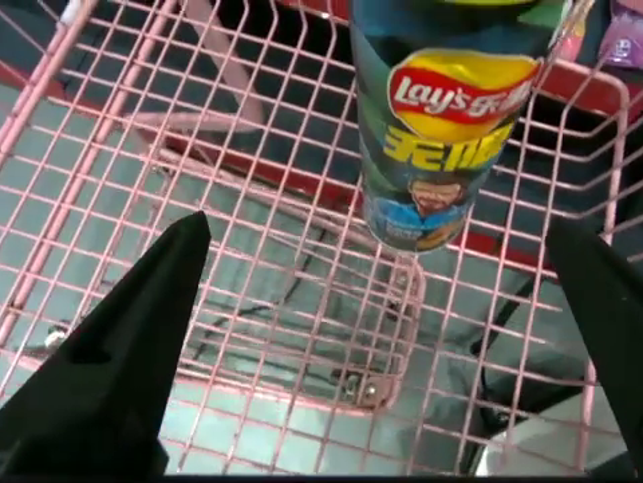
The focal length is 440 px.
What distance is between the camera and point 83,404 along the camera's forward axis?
0.07 m

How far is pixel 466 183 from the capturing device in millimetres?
182

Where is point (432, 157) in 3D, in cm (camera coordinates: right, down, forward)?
(4.1, -3.1, 15.9)

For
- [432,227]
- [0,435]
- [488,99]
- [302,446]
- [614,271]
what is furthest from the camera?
[302,446]

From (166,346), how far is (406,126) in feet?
0.33

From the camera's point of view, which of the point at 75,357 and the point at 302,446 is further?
the point at 302,446

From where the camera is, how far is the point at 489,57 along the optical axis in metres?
0.11

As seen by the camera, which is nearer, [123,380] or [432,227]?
[123,380]

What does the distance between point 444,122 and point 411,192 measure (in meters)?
0.06

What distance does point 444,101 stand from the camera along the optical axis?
0.424 ft

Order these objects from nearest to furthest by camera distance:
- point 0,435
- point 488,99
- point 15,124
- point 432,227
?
1. point 0,435
2. point 488,99
3. point 432,227
4. point 15,124

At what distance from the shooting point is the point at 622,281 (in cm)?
9.2

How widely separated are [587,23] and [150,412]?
52.9cm

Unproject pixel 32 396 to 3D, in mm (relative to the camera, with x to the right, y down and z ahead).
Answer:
(-47, 26, 75)

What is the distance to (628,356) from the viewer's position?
86 millimetres

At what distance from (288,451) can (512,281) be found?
22.29 inches

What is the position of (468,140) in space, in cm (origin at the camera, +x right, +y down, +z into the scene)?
(5.0, -3.4, 14.6)

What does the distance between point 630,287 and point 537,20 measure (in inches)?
2.53

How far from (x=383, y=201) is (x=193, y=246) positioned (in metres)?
0.12

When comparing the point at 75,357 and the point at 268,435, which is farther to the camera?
the point at 268,435

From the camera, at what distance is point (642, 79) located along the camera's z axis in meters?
0.41

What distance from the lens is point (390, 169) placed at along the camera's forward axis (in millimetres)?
183

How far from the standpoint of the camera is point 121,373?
0.269 ft
